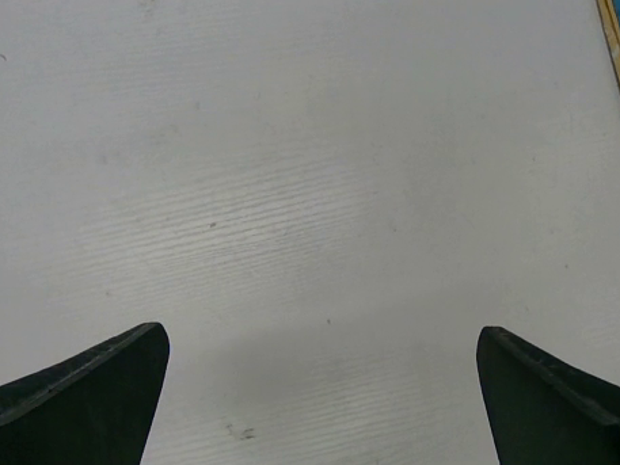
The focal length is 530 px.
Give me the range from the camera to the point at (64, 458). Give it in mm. Somewhere near 95mm.
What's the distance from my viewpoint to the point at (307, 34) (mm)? 343mm.
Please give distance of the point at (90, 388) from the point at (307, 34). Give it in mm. Around 286mm, point to point.
